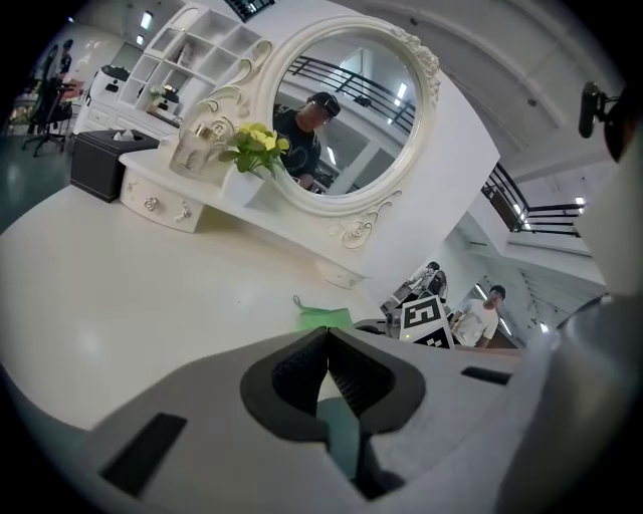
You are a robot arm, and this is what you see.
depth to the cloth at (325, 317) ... 0.25 meters
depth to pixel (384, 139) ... 2.46 meters
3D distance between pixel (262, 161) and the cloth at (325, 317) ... 0.30 meters
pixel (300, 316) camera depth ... 0.27 meters
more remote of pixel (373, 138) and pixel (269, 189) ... pixel (373, 138)
